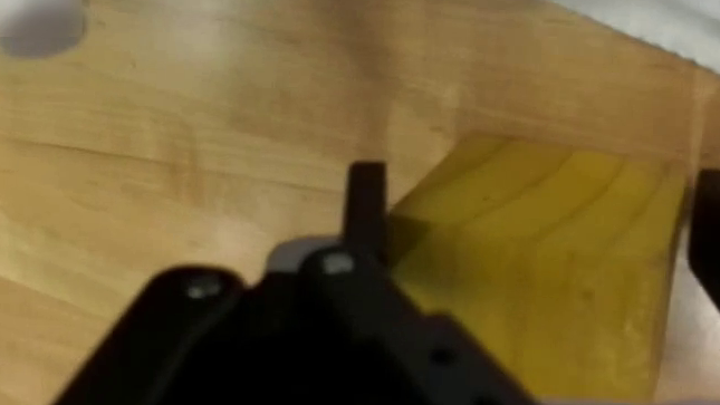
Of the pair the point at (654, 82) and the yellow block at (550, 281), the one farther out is the point at (654, 82).
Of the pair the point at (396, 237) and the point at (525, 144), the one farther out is the point at (525, 144).
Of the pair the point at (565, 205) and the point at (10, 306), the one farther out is the point at (10, 306).
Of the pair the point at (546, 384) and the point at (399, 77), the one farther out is the point at (399, 77).
